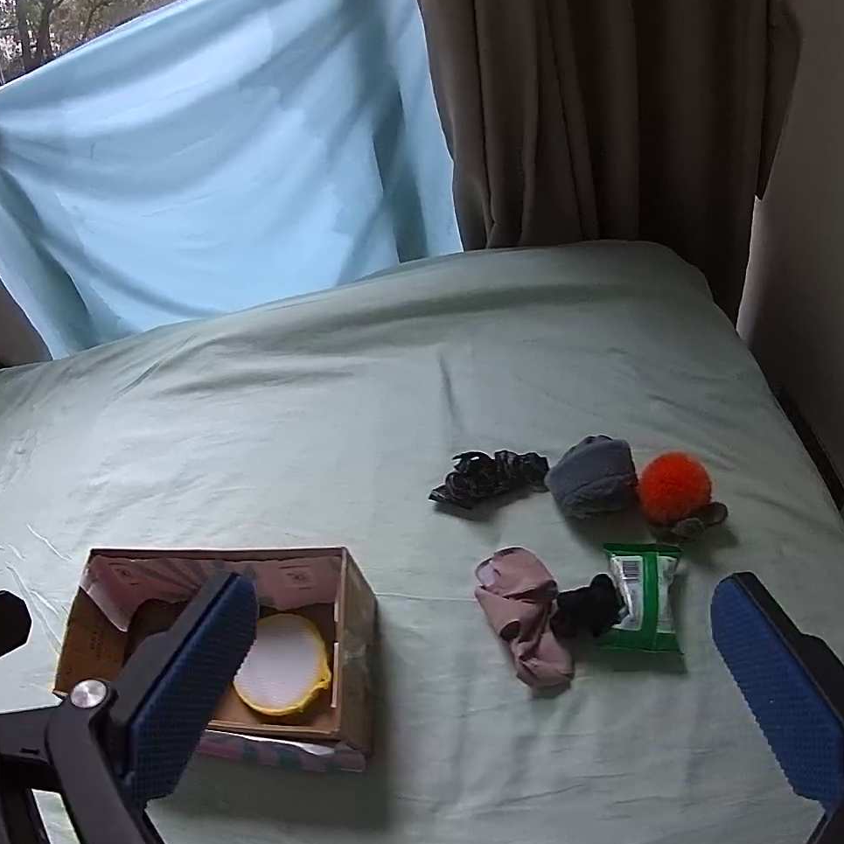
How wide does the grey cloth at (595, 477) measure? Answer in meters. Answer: 0.085
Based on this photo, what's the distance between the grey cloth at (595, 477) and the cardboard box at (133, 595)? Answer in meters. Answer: 0.510
